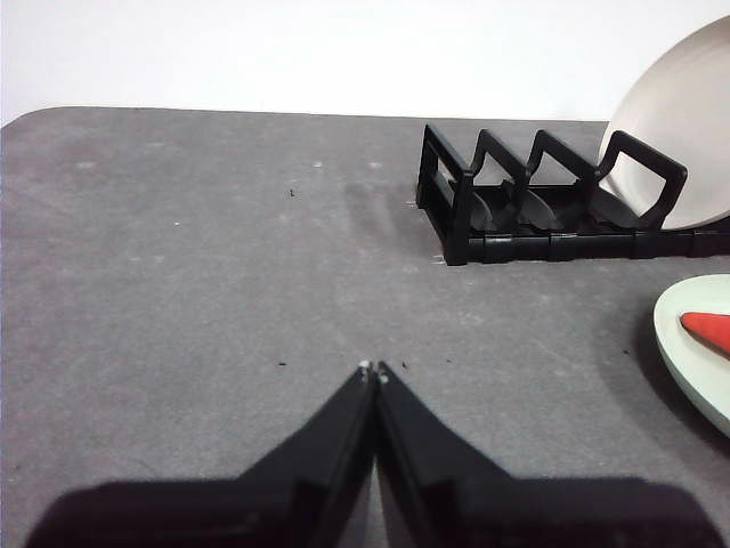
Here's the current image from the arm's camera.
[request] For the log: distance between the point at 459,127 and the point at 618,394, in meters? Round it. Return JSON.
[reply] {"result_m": 0.51}
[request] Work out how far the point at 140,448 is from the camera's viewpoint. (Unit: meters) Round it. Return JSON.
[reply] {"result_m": 0.25}
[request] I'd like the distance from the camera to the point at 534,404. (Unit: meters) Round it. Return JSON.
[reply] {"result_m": 0.29}
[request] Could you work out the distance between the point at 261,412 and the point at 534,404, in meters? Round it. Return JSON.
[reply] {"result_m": 0.15}
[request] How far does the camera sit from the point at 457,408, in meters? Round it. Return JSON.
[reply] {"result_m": 0.29}
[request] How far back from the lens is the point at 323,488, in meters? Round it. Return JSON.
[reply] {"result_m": 0.07}
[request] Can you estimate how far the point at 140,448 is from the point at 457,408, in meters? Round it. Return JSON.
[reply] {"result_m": 0.16}
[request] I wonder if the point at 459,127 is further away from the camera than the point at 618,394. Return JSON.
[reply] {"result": true}
